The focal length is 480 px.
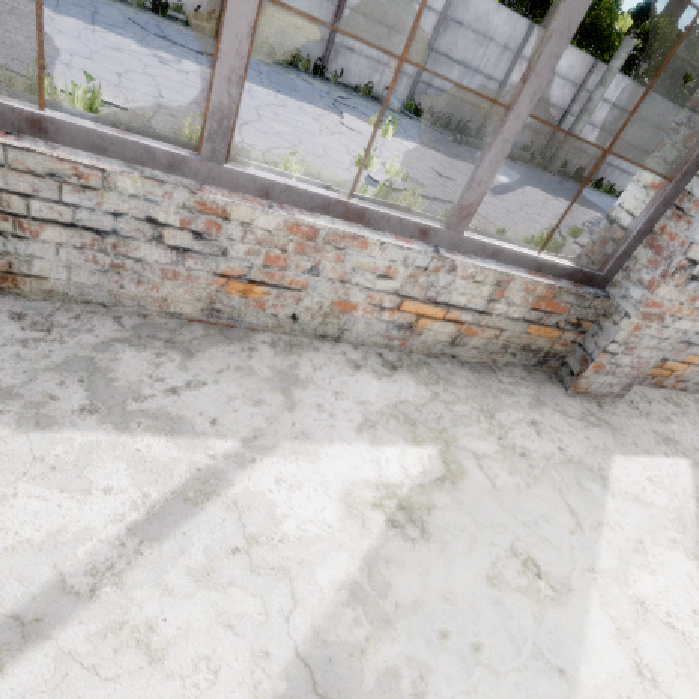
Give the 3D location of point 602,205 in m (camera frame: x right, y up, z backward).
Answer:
(9.17, 5.21, -16.82)

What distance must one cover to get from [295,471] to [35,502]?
900mm

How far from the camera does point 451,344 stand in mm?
3090

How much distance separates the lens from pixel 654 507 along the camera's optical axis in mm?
2736

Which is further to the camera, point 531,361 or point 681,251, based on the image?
point 531,361

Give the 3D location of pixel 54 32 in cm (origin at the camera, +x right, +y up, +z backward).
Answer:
(-510, 554, -890)

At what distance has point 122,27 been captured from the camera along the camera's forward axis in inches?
422

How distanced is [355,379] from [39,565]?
62.5 inches

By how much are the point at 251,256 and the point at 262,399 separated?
69 cm

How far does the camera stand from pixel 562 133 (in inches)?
710

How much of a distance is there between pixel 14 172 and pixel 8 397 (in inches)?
33.7

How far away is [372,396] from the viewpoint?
2.61 meters

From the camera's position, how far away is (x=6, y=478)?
166 cm

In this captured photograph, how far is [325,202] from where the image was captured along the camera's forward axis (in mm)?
2387

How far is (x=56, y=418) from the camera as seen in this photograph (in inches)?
74.3

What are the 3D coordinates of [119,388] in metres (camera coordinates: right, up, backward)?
(-0.95, -0.17, -2.09)

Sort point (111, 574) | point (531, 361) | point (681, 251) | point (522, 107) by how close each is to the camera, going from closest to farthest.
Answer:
point (111, 574)
point (522, 107)
point (681, 251)
point (531, 361)

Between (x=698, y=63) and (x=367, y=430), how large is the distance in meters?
25.5

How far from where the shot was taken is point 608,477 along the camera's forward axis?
2.80 m

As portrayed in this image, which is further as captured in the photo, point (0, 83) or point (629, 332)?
point (0, 83)

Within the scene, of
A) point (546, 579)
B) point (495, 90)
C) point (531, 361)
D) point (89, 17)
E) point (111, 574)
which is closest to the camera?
point (111, 574)

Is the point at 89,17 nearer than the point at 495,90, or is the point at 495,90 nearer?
the point at 89,17

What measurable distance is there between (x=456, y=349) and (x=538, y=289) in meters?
0.64
